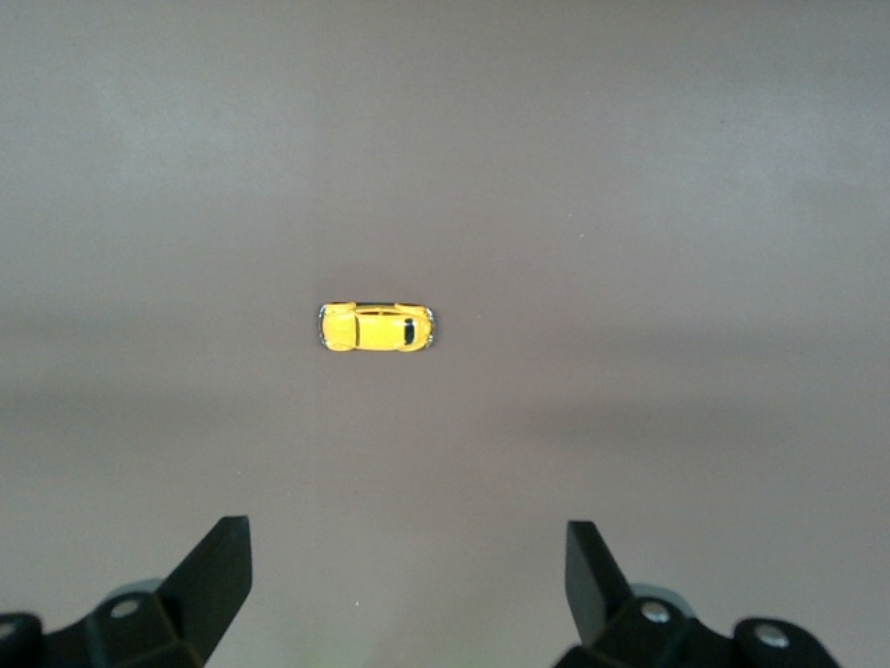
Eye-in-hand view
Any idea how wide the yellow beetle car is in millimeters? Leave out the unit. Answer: 44
